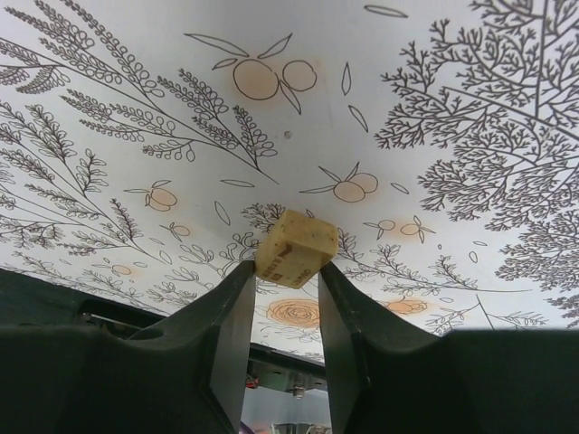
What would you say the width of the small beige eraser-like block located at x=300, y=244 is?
2.5 cm or so.
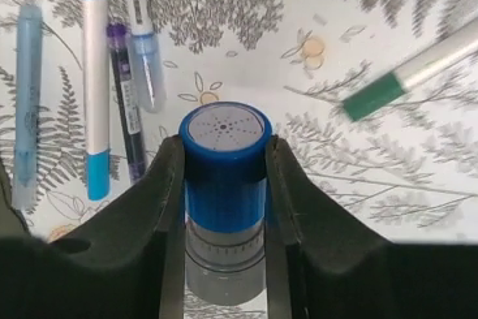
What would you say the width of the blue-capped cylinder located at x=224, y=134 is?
1.4 cm or so.
